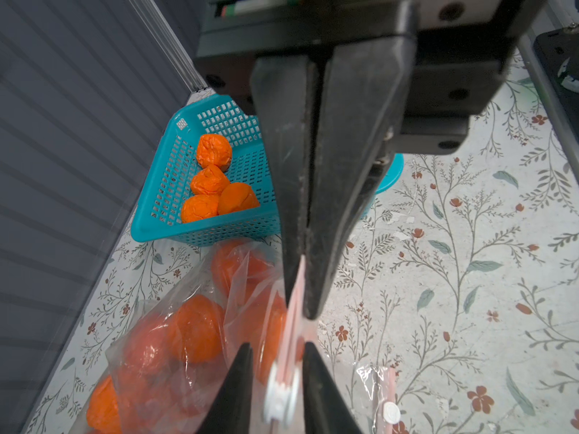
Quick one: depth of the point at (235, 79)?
95 mm
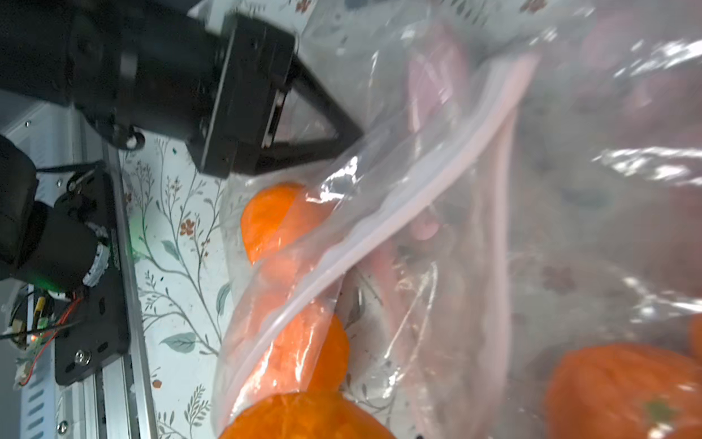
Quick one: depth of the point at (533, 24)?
299 mm
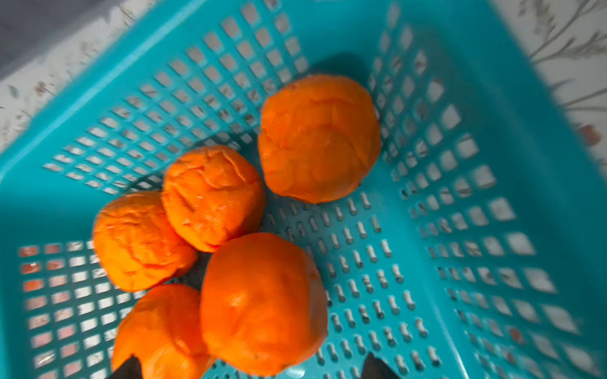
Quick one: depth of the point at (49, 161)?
161 mm
